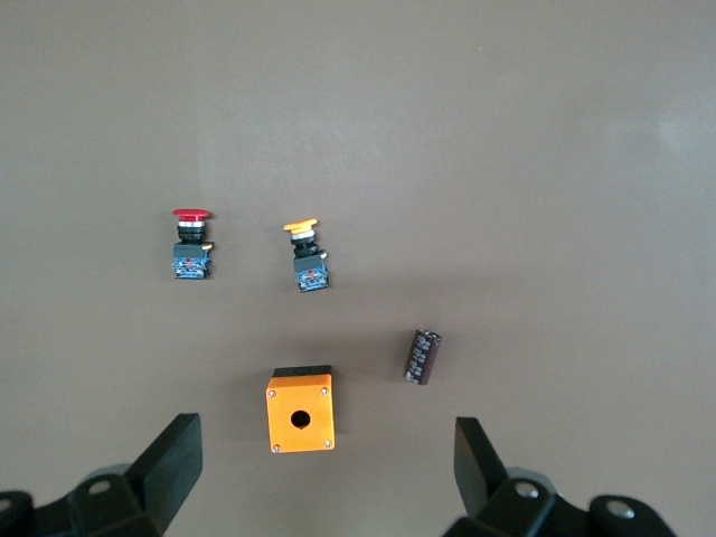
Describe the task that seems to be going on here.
A gripper seems to be about to pick up or assemble push-button parts, though it isn't holding anything yet.
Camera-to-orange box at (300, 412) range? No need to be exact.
50 cm
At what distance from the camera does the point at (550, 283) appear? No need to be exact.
54 cm
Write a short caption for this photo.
Electrical parts on a grey surface
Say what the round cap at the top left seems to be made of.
It seems to be made of plastic.
